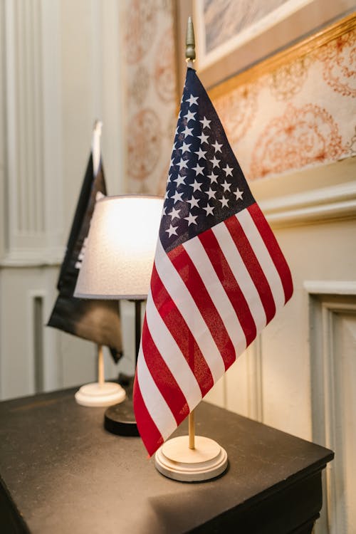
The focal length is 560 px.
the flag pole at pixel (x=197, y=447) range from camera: 582 mm
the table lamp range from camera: 636 mm
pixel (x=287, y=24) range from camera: 714 mm
